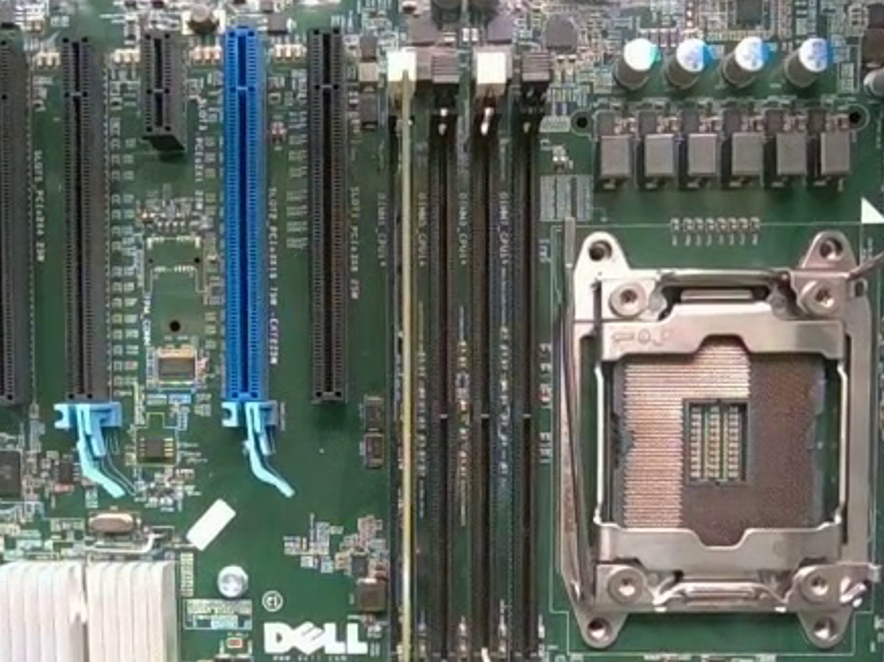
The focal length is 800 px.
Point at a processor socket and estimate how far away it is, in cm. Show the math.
Pixel: (716, 386)
Edge pixels: (717, 271), (717, 612)
Span in the image = 612 - 271 = 341 px
Actual span ~ 8.5 cm
Distance from the camera = focal length * actual span / span in the image = 800 * 8.5 / 341 = 19.9 cm
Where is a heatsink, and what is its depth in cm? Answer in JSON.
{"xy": [84, 628], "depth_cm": 20.3}
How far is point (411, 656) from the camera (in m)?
0.202
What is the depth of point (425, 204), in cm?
20.1
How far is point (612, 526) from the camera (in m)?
0.199
